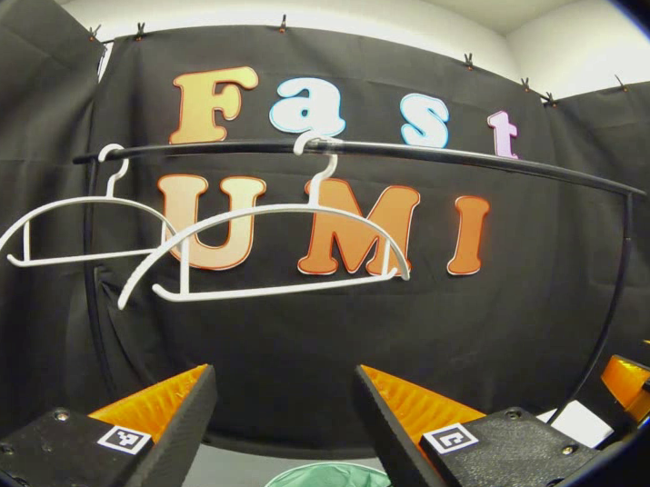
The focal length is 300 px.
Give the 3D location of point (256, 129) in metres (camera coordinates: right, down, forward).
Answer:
(-0.198, -0.391, 0.797)

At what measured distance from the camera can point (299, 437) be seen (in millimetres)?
962

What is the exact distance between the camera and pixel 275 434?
958mm

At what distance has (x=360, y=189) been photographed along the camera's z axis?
849 millimetres

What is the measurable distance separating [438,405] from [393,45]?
121.4 centimetres

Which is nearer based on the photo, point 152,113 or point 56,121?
point 56,121

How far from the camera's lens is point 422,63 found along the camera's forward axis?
0.860 m

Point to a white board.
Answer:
[584, 422]

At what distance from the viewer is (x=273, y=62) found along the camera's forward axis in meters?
0.779

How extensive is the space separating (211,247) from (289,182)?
319mm

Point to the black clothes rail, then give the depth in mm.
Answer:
(434, 155), 289 mm

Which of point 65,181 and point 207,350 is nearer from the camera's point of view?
point 65,181

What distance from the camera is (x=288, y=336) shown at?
0.899m

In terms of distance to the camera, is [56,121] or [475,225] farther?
[475,225]

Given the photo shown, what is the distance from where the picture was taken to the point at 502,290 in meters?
0.889

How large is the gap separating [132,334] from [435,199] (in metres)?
1.158

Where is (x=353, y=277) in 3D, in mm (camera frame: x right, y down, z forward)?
(87, 117, 872)

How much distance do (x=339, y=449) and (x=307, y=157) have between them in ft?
4.366

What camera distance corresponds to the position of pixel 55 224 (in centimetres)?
54.6
